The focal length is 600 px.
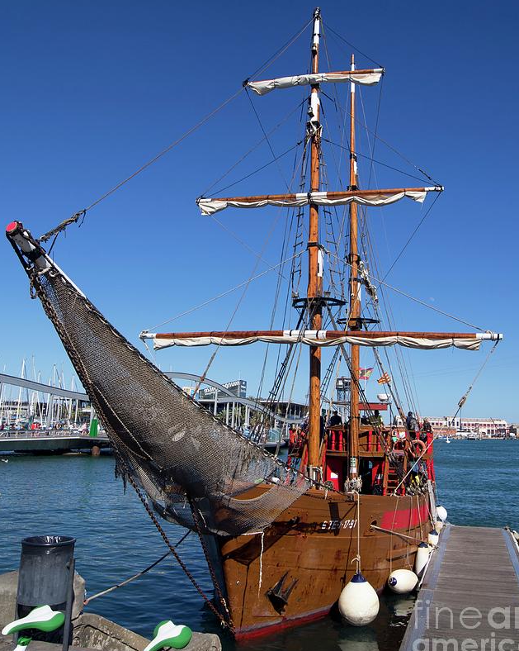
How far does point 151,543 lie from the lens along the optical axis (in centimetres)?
2462

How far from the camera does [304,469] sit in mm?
17030

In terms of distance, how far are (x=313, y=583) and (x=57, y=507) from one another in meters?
22.0

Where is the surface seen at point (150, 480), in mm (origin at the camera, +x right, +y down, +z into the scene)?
(-2031, 2886, 11329)

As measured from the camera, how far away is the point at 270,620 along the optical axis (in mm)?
13915

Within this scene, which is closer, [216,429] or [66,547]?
[66,547]

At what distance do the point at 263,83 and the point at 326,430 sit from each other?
12.4m

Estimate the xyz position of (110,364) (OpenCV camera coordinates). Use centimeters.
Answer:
(-241, 63, 978)

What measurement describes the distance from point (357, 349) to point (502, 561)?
9260mm

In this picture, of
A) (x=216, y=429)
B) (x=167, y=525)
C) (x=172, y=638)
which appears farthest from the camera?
(x=167, y=525)

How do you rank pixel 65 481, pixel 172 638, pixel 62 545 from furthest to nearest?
pixel 65 481
pixel 62 545
pixel 172 638

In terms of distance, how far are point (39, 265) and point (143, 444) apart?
352 centimetres

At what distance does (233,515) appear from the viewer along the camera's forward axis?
12220 mm

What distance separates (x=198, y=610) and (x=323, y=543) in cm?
434

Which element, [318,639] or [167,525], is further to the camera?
[167,525]

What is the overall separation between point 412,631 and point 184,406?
20.4ft

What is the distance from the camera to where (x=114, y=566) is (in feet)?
67.0

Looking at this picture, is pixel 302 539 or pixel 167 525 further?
pixel 167 525

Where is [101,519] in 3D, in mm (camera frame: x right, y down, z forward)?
(-7750, 9468, 29793)

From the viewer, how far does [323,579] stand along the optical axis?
48.4 ft

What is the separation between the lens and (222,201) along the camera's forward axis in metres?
20.5

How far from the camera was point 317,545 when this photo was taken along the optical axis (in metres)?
14.5

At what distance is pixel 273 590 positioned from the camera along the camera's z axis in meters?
13.7
